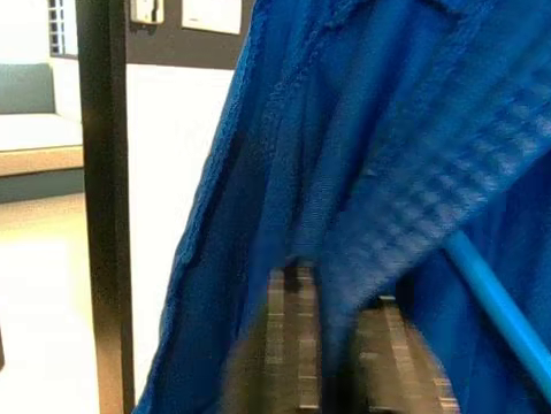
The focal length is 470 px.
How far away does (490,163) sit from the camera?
0.07 meters

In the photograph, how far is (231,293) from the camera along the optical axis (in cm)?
13.8

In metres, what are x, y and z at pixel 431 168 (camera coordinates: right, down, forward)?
(0.025, -0.006, 0.075)

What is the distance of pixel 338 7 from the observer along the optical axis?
0.12m

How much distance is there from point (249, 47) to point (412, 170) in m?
0.08

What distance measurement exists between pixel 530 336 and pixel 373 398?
0.03 meters

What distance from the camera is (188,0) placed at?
0.87 m

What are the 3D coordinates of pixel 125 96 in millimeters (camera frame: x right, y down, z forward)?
(-269, -200, 846)

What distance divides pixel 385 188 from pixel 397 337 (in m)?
0.03

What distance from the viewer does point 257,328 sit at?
78 mm

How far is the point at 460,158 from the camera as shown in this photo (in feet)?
0.24

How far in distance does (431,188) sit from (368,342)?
2.7 centimetres

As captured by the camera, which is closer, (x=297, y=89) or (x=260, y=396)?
(x=260, y=396)

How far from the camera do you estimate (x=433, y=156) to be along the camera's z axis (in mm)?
75

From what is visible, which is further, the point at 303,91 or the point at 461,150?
the point at 303,91

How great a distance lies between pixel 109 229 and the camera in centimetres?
91.7

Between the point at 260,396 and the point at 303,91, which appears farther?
the point at 303,91

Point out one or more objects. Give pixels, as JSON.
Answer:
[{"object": "cloth", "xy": [377, 108]}]
